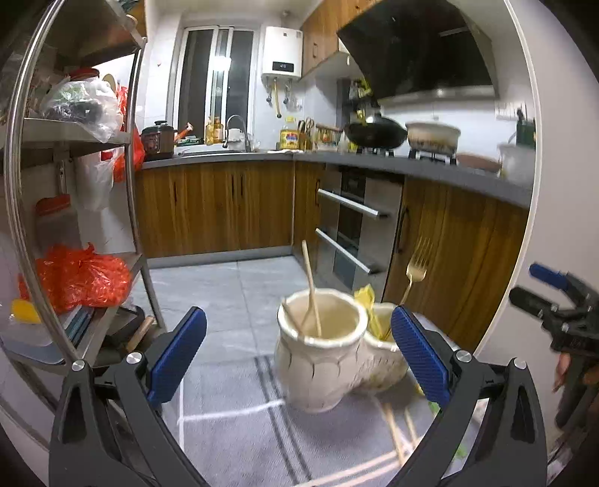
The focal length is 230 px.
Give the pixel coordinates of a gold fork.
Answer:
(417,262)

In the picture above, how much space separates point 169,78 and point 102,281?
185.3 centimetres

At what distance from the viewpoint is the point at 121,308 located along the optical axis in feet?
2.304

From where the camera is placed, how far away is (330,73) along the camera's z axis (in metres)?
1.492

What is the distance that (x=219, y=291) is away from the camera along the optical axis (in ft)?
4.338

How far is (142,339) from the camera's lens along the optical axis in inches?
28.04

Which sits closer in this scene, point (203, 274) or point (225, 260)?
point (203, 274)

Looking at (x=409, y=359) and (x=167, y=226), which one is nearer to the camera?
(x=409, y=359)

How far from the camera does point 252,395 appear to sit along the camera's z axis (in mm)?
241

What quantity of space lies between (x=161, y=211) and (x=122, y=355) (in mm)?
1098

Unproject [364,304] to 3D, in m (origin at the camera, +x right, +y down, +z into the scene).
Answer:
(0.079, 0.069, 0.257)

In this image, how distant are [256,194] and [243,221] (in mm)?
214

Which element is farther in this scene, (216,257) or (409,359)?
(216,257)

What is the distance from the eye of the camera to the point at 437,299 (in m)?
0.533

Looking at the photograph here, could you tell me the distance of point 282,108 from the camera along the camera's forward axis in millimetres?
1843

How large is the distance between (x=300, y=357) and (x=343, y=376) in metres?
0.047

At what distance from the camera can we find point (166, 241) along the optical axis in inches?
57.12

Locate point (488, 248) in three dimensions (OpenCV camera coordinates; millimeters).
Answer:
(420, 7, 375)
